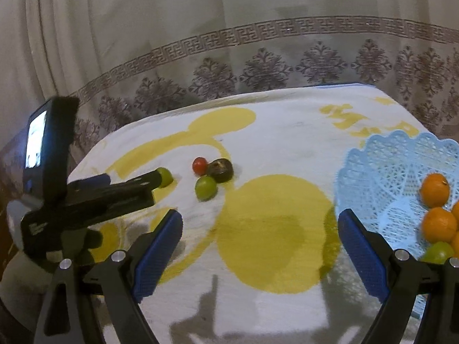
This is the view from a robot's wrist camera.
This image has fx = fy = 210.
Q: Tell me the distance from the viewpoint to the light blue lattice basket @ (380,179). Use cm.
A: 20.4 centimeters
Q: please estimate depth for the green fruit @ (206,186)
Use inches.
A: 10.3 inches
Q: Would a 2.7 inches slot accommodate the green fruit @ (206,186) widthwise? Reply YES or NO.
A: YES
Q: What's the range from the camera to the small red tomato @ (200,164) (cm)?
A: 30.7 centimeters
